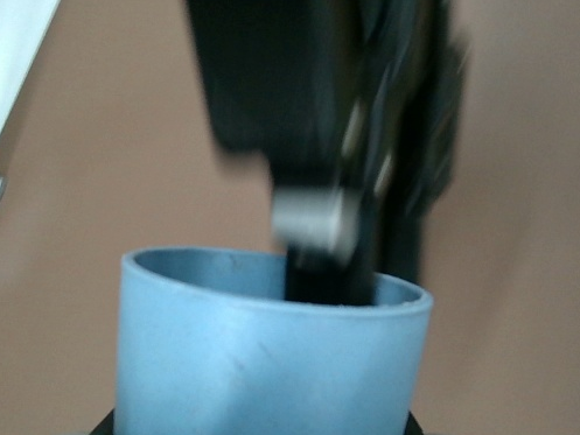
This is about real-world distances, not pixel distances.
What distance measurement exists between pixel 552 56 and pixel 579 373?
32.0 centimetres

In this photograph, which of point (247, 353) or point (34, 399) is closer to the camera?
point (247, 353)

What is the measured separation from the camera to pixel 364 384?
0.090 metres

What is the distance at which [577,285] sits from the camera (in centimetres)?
43.5

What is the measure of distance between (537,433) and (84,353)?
0.486m

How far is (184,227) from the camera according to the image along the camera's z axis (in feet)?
1.665

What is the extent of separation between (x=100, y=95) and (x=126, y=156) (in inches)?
3.34

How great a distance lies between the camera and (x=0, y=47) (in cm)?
58.5

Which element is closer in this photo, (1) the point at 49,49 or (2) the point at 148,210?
(2) the point at 148,210

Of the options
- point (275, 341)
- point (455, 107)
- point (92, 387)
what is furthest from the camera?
point (92, 387)

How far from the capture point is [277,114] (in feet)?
0.344

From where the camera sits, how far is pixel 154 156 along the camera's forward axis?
1.724 ft

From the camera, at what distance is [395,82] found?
121mm

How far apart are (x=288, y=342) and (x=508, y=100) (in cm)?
46.9

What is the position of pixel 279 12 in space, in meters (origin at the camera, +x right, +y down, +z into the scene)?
(-0.002, -0.043, 0.097)

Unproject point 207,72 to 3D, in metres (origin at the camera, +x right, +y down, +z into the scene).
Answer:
(-0.019, -0.033, 0.106)

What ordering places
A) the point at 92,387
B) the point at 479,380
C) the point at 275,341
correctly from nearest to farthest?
the point at 275,341, the point at 479,380, the point at 92,387

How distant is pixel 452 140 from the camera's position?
0.179 m

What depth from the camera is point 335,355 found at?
0.086m

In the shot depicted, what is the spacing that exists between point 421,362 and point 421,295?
14.65 inches

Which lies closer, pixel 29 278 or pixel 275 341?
pixel 275 341

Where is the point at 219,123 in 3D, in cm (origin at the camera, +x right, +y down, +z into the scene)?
(-1.7, -2.2, 10.9)
